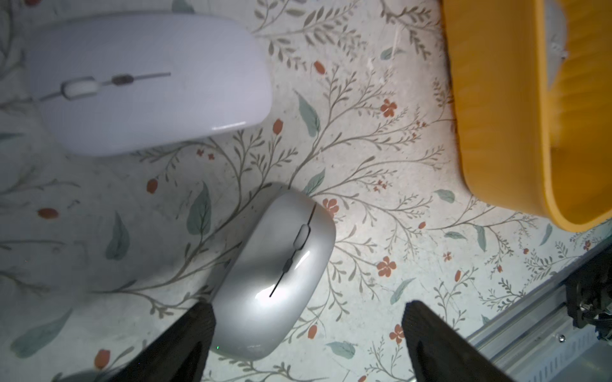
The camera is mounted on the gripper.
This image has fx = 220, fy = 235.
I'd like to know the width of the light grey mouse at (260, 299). 2.1 inches
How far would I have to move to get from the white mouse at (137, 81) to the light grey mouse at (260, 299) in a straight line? 4.8 inches
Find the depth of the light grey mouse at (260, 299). 5.0 inches
